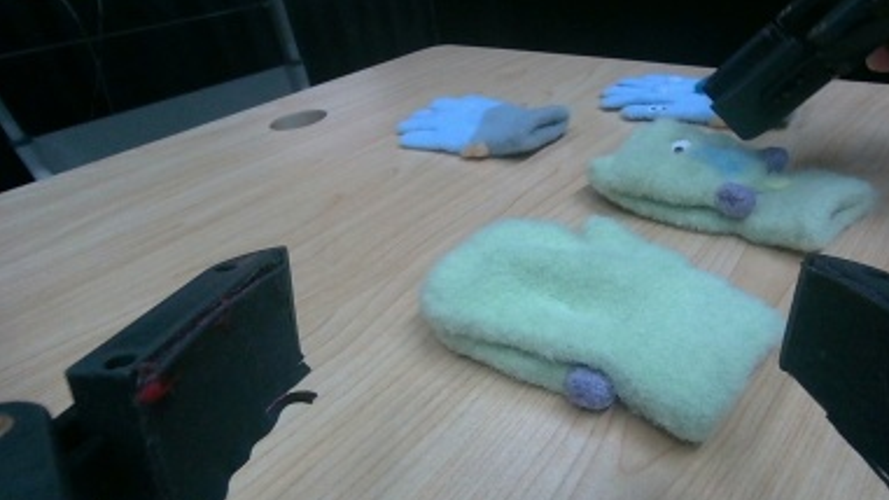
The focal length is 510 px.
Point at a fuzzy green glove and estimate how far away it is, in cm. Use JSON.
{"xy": [710, 185], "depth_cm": 22.4}
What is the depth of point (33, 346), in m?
0.216
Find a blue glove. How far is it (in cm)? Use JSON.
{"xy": [472, 127], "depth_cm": 34.8}
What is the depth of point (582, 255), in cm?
18.9
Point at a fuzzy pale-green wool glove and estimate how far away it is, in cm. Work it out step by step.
Pixel: (584, 309)
Opposite edges: (454, 250), (746, 380)
Size in pixels = sqrt((746 - 454)**2 + (380 - 250)**2) = 320 px
Actual size ~ 10.6 cm
Distance from the camera = focal length * actual size / size in pixels = 510 * 10.6 / 320 = 16.9 cm
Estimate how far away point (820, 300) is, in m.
0.081
